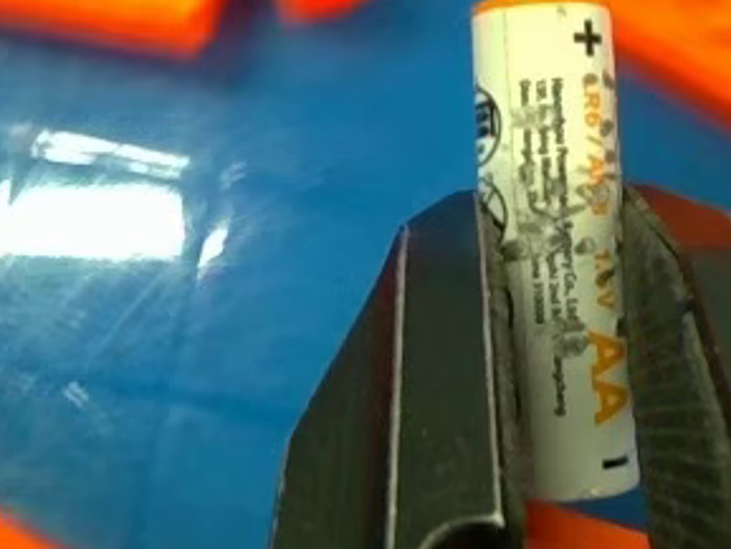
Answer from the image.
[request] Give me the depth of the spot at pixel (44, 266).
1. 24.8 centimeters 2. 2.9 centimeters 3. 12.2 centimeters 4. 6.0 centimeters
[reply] 3
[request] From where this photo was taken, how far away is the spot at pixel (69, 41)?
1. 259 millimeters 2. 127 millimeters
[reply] 2
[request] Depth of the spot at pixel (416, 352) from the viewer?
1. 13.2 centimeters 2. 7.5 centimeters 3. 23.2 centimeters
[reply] 2
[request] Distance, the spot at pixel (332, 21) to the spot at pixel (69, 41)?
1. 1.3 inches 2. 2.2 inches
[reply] 1
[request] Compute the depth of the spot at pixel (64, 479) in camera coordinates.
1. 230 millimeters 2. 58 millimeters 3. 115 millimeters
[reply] 3
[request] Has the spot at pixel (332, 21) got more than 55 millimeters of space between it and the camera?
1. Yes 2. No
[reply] 1
